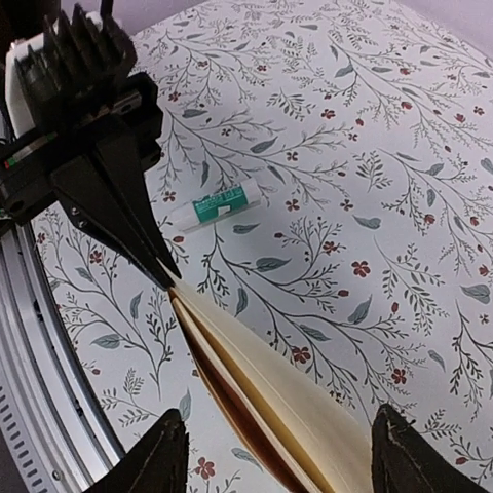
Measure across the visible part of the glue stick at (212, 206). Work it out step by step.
Physical span: about 9.6 cm
Opposite edges: (172, 223), (259, 188)
Span in the image = sqrt((259 - 172)^2 + (223 - 188)^2) = 94 px
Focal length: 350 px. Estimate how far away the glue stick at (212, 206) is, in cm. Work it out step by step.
Depth = focal length * physical span / span in the image = 350 * 9.6 / 94 = 35.7 cm
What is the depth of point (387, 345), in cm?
28.7
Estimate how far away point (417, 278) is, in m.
0.310
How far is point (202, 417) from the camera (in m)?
0.272
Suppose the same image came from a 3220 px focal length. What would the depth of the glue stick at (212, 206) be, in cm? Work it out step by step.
Depth = focal length * physical span / span in the image = 3220 * 9.6 / 94 = 328.9 cm
